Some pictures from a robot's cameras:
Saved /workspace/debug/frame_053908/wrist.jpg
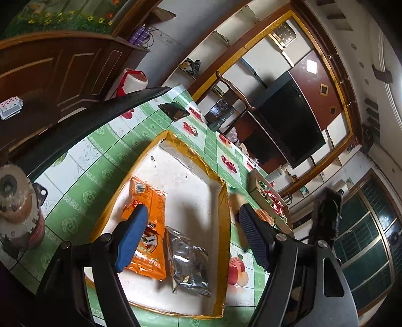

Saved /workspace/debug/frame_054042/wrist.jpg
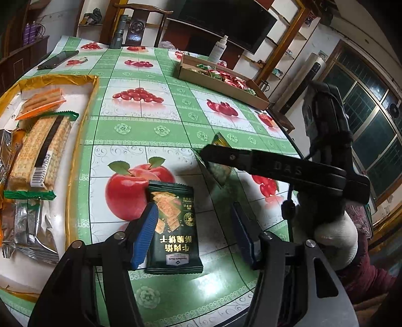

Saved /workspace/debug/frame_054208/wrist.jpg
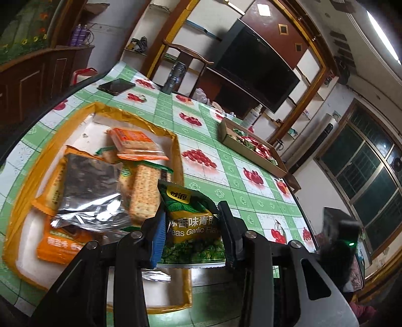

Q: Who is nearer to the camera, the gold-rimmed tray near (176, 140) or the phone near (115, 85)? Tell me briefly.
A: Going with the gold-rimmed tray.
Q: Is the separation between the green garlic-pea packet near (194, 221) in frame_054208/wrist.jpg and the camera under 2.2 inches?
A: No.
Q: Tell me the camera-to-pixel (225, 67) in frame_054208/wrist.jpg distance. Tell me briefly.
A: 54.3 inches or so.
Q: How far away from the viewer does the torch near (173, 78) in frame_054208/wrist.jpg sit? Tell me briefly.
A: Its depth is about 22.4 inches.
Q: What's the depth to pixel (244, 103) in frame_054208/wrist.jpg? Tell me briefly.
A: The camera is 72.8 inches from pixel (244, 103) in frame_054208/wrist.jpg.
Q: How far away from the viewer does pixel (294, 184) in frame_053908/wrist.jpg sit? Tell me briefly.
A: 86.5 inches.
